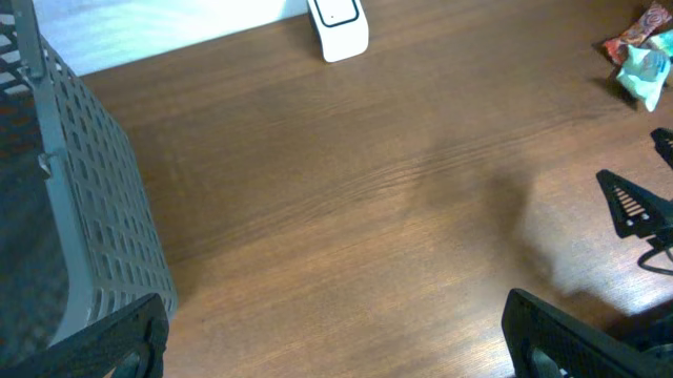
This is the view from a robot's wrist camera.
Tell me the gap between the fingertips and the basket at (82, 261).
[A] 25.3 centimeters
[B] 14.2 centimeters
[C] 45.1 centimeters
[A]
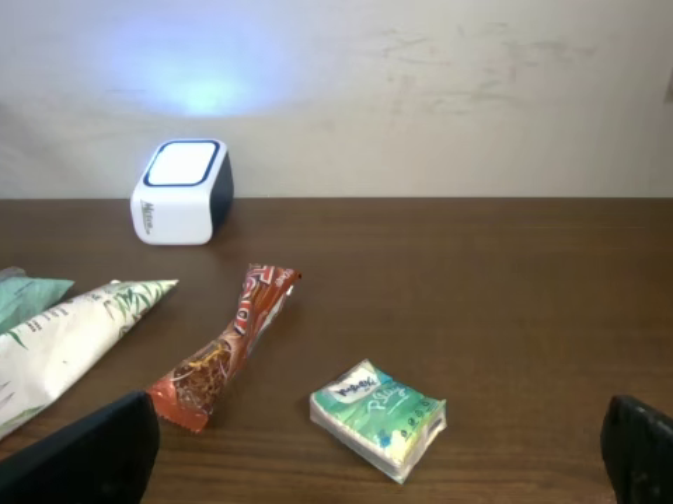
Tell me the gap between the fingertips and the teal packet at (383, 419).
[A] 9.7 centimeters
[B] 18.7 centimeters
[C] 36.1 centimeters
[B]
